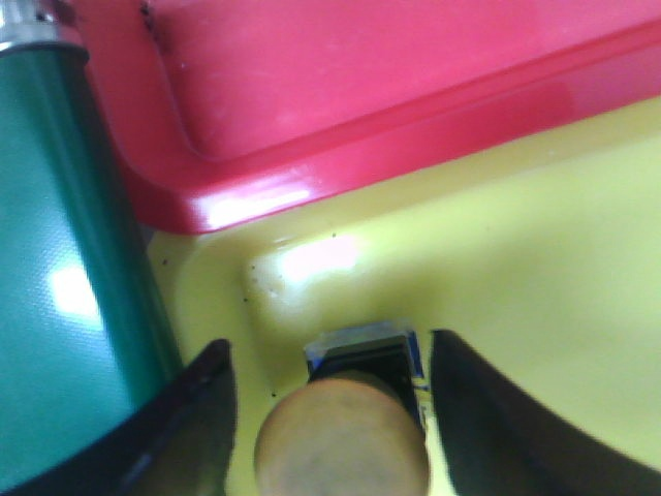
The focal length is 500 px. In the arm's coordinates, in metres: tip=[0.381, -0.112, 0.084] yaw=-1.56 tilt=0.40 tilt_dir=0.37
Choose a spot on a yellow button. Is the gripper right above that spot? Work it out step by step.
Yellow button: at (347, 443)
Going straight down, the gripper lands at: (336, 374)
Error right in the picture ~ 0.003 m
Error up in the picture ~ -0.013 m
Picture right, in the arm's axes = (cos(yaw), sin(yaw)) = (cos(-1.56), sin(-1.56)) = (0.011, -1.000)
Picture up, in the arm's axes = (-sin(yaw), cos(yaw)) = (1.000, 0.011)
Move = error right * picture right + error up * picture up = 0.003 * (0.011, -1.000) + (-0.013) * (1.000, 0.011) = (-0.013, -0.003) m
Target = tip + move = (0.381, -0.112) + (-0.013, -0.003) = (0.368, -0.115) m
Length of the move = sqrt((-0.013)**2 + (-0.003)**2) = 0.013 m
Lined up (within 0.02 m)? 0.013 < 0.02, so yes
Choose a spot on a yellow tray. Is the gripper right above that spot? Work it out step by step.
Yellow tray: at (536, 269)
Going straight down, the gripper lands at: (336, 374)
Error right in the picture ~ 0.062 m
Error up in the picture ~ 0.018 m
Picture right, in the arm's axes = (cos(yaw), sin(yaw)) = (cos(-1.56), sin(-1.56)) = (0.011, -1.000)
Picture up, in the arm's axes = (-sin(yaw), cos(yaw)) = (1.000, 0.011)
Move = error right * picture right + error up * picture up = 0.062 * (0.011, -1.000) + 0.018 * (1.000, 0.011) = (0.019, -0.062) m
Target = tip + move = (0.381, -0.112) + (0.019, -0.062) = (0.400, -0.174) m
Length of the move = sqrt(0.019**2 + (-0.062)**2) = 0.065 m
Lined up (within 0.02 m)? 0.065 >= 0.02, so no
